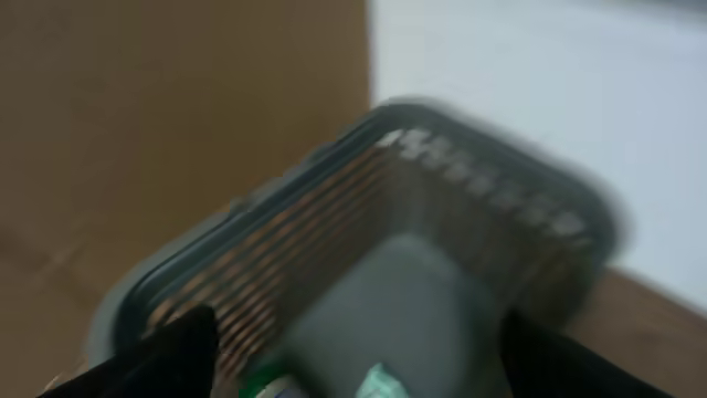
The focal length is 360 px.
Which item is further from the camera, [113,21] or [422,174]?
[422,174]

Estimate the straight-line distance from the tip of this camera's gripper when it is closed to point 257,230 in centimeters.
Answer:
31.7

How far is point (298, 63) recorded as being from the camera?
58.6 centimetres

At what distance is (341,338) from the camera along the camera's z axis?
0.522 m

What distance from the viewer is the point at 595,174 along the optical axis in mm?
515

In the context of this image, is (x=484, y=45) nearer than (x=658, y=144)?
No

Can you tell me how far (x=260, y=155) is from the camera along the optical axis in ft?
2.021

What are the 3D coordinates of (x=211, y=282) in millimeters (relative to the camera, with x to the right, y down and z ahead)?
(-153, 87, 376)

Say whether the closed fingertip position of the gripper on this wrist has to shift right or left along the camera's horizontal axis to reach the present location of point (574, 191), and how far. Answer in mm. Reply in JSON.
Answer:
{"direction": "right", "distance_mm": 232}

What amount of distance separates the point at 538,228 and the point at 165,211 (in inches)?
20.06

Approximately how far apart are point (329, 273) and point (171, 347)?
1.572 feet

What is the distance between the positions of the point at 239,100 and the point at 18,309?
0.387 metres

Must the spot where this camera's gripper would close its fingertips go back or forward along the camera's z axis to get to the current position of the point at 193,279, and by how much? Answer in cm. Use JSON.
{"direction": "forward", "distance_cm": 26.2}

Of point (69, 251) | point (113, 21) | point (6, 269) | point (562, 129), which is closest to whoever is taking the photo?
point (113, 21)

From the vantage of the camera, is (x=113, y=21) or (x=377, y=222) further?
(x=377, y=222)

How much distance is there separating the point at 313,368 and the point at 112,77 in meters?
0.443

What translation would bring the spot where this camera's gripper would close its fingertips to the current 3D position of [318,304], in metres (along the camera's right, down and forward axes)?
(-0.058, 0.129, 0.461)

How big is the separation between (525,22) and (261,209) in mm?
410

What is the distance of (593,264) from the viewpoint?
1.011 feet

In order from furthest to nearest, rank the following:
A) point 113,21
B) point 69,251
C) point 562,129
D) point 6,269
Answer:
1. point 562,129
2. point 69,251
3. point 6,269
4. point 113,21

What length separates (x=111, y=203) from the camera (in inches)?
18.50

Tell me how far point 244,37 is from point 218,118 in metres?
0.122

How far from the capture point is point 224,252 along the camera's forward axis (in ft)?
1.219

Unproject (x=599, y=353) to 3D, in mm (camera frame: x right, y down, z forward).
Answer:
(359, 228, 526)

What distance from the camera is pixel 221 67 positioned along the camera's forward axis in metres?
0.497

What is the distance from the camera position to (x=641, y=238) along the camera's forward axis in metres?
0.524

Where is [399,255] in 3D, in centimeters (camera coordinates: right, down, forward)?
(7.2, 9.6, 60.9)
